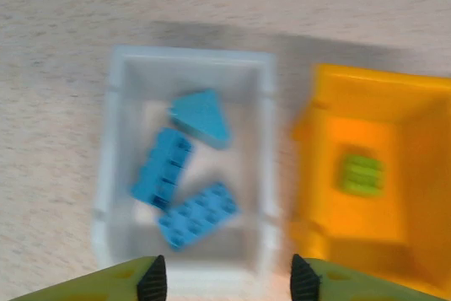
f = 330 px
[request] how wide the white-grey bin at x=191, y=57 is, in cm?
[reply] 12.0 centimetres
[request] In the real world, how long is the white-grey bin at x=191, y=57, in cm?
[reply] 18.3 centimetres
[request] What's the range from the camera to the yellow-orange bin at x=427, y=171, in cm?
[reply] 27.1 centimetres
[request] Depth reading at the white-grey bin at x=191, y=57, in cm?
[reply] 24.3 centimetres
